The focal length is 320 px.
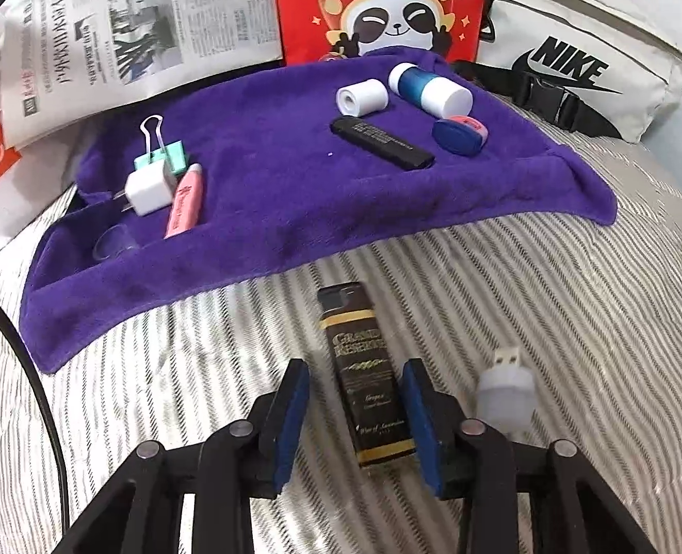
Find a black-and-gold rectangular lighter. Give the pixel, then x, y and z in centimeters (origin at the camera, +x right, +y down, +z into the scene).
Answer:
[359, 337], at (0.7, 2.4, 12.2)

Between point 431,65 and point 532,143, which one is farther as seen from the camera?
point 431,65

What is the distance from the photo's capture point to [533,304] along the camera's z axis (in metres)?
0.138

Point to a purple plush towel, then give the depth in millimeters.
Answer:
(282, 208), 129 millimeters

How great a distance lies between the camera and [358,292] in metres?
0.136

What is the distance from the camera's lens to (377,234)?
0.517ft

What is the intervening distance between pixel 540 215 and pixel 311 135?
17.2 centimetres

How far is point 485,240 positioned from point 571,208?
0.080 m

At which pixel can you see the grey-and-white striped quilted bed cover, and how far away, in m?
(591, 316), 0.130 m

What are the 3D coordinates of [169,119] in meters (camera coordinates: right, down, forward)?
(-0.158, -0.145, 0.234)

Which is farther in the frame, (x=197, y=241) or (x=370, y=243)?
(x=370, y=243)

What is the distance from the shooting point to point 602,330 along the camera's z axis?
124 millimetres

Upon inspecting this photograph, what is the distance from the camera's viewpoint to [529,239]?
16.0 centimetres

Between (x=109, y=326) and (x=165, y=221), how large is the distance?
7.4 cm

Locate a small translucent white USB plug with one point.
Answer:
(506,389)

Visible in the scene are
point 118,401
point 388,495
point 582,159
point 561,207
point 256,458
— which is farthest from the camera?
point 561,207

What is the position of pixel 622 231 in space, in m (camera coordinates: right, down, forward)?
(0.208, -0.036, 0.164)

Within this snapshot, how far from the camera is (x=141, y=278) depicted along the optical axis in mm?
126

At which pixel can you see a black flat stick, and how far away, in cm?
(383, 142), 19.5 cm

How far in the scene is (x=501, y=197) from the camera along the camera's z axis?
157 millimetres

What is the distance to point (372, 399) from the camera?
4.15 inches

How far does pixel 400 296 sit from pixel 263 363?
0.225 ft

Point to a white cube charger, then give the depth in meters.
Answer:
(148, 188), 0.168 meters
